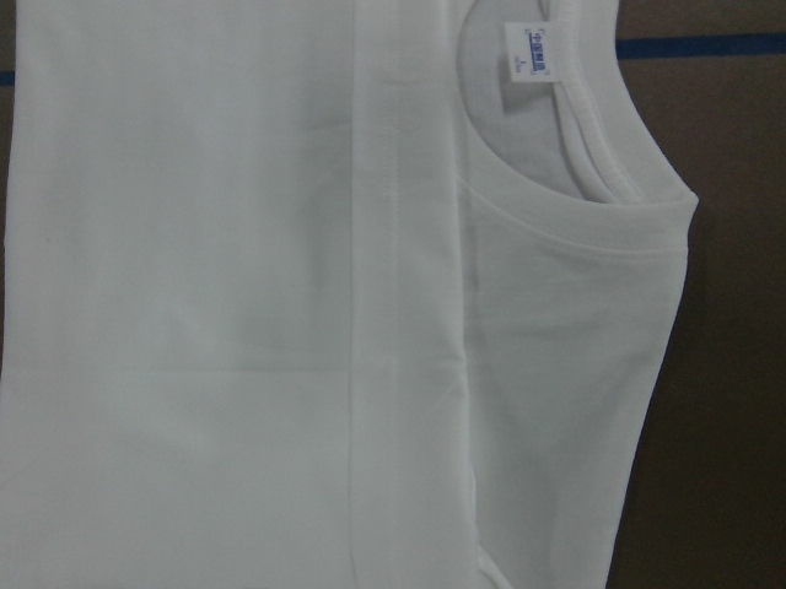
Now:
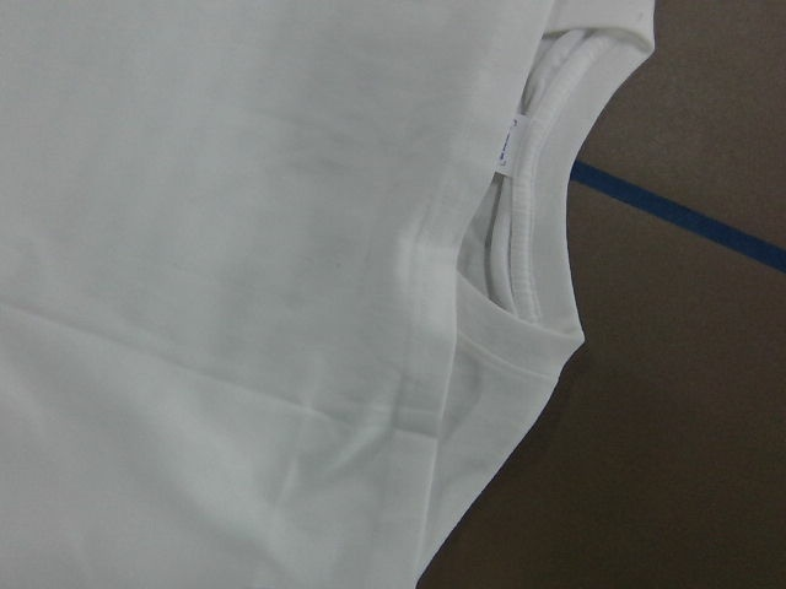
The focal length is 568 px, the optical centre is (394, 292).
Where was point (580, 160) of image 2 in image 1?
[620, 38]
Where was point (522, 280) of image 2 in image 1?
[611, 169]
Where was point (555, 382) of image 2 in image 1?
[686, 250]
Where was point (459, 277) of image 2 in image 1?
[549, 192]
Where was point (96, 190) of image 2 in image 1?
[204, 251]
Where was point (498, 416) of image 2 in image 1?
[641, 305]
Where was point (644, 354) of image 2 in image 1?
[766, 189]
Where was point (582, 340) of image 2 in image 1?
[696, 201]
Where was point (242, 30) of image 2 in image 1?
[271, 67]
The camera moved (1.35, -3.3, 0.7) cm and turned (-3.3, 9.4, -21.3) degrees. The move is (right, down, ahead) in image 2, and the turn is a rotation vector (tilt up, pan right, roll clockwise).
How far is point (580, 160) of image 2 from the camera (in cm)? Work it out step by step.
Same point in image 1: (620, 38)
Lens distortion: small
Without the rotation = (620, 38) rotated by (3.3, -9.4, 21.3) degrees = (601, 96)
Shift in y = 96 - 160 = -64 px
Pixels from centre = 96 - 292 = -196 px
Depth = (focal length × move down - pixels from centre × move ahead) / shift = (568 × (-3.3) - (-196) × 0.7) / (-64) = (-1874.4 - (-137.2)) / (-64) = -1737.2 / (-64) = 27.1 cm
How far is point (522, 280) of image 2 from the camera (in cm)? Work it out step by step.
Same point in image 1: (611, 169)
Lens distortion: small
Without the rotation = (611, 169) rotated by (3.3, -9.4, 21.3) degrees = (547, 210)
Shift in y = 210 - 280 = -70 px
Pixels from centre = 210 - 292 = -82 px
Depth = (focal length × move down - pixels from centre × move ahead) / shift = (568 × (-3.3) - (-82) × 0.7) / (-70) = (-1874.4 - (-57.4)) / (-70) = -1817 / (-70) = 26.0 cm
